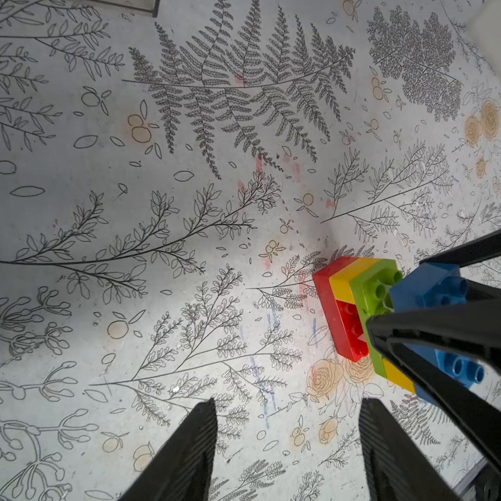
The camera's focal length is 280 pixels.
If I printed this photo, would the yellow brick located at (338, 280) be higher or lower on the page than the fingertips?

higher

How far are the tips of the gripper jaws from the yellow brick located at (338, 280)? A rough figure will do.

97 mm

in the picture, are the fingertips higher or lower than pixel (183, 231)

lower

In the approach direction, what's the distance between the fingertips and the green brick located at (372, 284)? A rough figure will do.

78 mm

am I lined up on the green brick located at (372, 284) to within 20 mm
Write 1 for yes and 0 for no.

0

